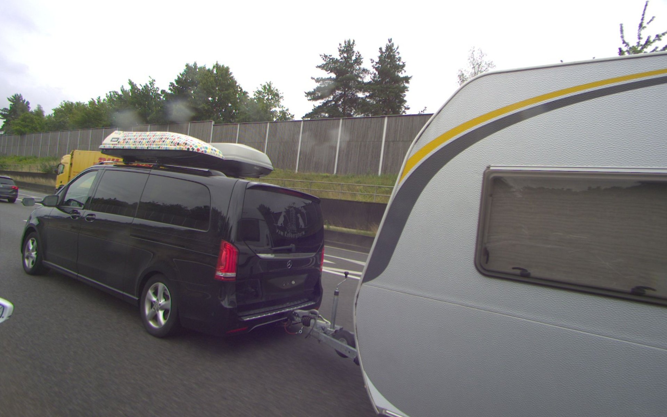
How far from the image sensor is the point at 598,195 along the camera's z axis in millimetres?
1642

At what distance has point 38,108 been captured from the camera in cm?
7627

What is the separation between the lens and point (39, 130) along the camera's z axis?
69344 mm

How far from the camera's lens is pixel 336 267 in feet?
9.53

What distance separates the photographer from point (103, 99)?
57502mm

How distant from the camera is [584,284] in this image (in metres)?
1.66

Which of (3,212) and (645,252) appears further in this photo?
(3,212)

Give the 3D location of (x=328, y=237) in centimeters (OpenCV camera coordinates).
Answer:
(-5, 16, 287)

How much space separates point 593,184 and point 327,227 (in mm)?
1747

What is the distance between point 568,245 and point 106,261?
4779 mm

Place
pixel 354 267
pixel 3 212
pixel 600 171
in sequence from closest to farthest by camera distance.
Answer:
pixel 600 171
pixel 354 267
pixel 3 212

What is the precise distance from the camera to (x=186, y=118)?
1576 inches

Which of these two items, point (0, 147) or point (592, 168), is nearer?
point (592, 168)

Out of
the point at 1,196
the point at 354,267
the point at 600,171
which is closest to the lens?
the point at 600,171

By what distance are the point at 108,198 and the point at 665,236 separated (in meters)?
5.51

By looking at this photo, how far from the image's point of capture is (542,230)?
69.4 inches

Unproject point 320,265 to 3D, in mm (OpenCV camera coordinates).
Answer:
(-123, 374, 2800)

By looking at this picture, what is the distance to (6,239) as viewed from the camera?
8001mm

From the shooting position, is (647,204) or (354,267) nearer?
(647,204)

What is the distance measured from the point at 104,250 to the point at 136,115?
47.6 metres

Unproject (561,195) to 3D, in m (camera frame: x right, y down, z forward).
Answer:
(1.15, -0.11, 1.75)

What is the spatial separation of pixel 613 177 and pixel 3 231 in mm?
12761

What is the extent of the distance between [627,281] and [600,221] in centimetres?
29
